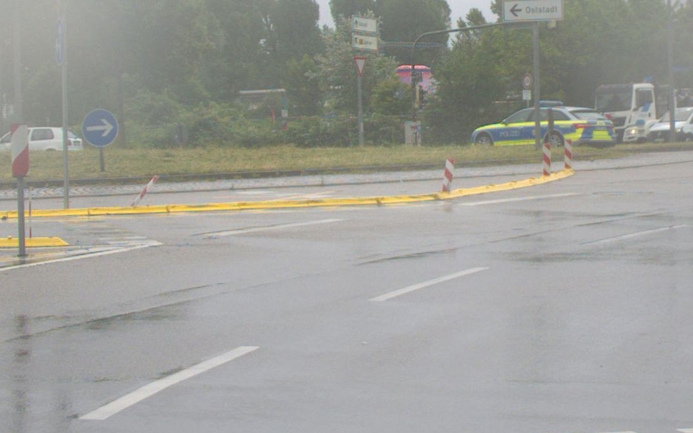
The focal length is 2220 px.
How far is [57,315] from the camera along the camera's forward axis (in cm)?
2106

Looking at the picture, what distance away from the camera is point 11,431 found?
20.9m

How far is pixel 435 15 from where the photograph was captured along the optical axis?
4581 centimetres

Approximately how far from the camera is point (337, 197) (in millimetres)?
31011

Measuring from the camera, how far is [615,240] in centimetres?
4546

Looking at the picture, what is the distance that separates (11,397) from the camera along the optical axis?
68.6 feet

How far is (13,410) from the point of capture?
21096mm
